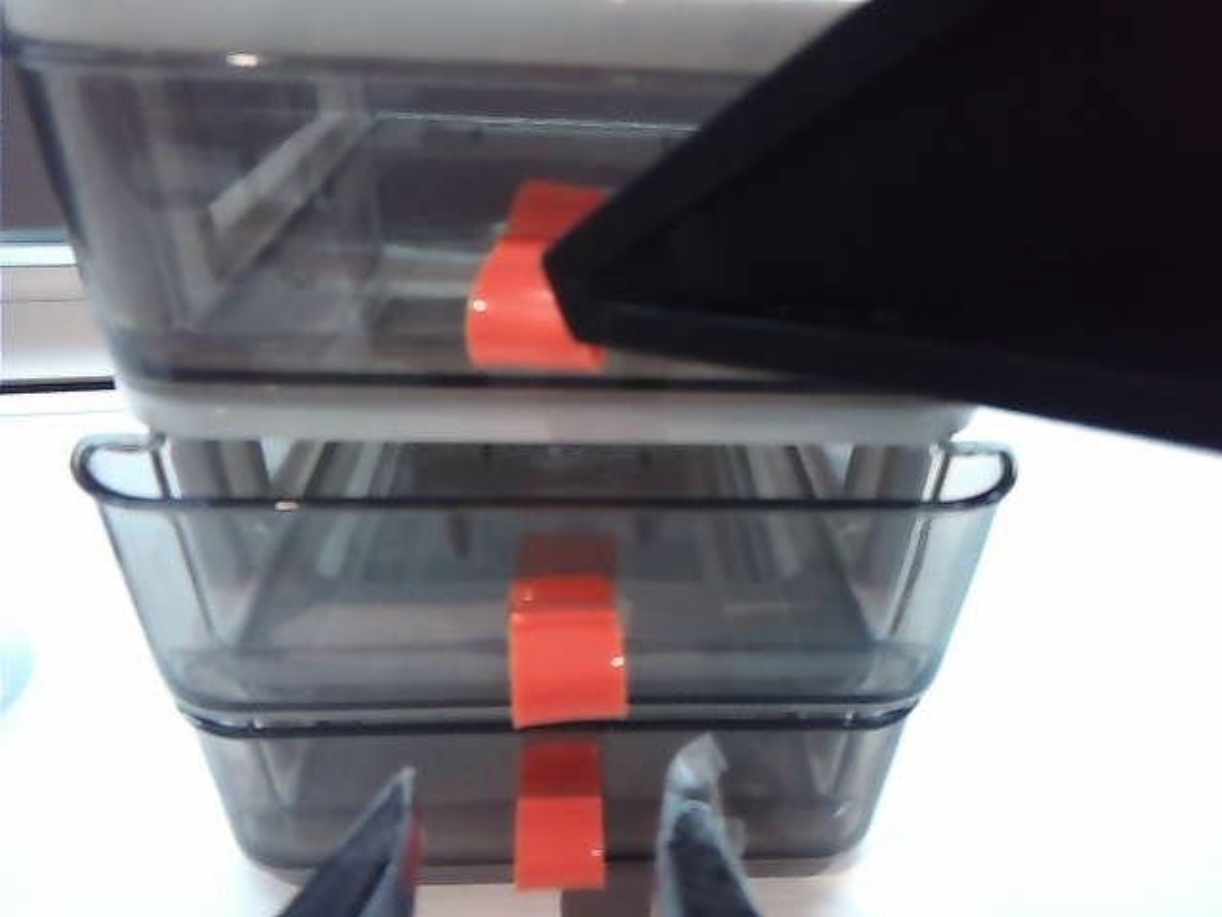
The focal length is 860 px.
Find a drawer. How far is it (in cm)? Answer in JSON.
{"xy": [837, 562], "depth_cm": 15.1}
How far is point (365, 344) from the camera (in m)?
0.118
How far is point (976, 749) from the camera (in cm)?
21.3
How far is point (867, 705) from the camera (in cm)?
16.6
